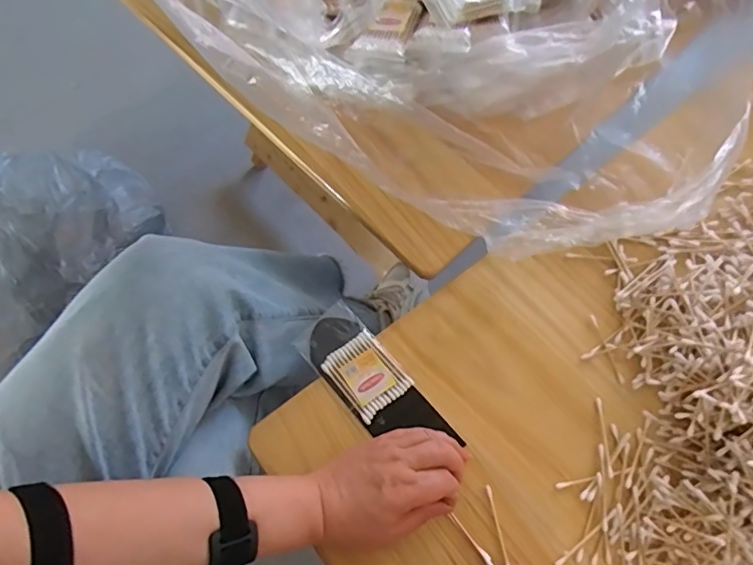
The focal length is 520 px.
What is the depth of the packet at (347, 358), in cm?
50.8
